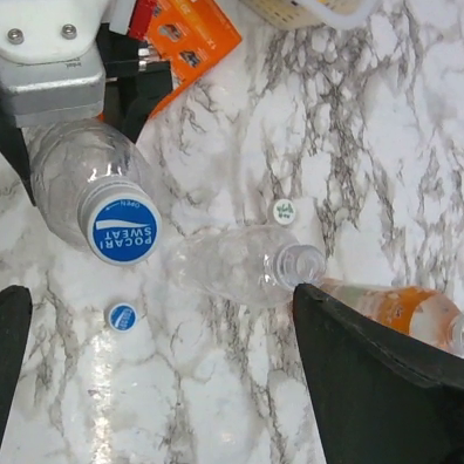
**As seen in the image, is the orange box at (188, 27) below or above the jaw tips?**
above

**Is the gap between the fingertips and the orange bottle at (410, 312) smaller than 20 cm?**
nope

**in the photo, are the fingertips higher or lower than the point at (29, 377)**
higher

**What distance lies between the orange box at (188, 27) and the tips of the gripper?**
39.4 cm

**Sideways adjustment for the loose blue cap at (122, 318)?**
4.8 cm left

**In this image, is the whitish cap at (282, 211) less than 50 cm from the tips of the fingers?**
yep

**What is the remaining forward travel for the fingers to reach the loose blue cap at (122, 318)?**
14.6 cm

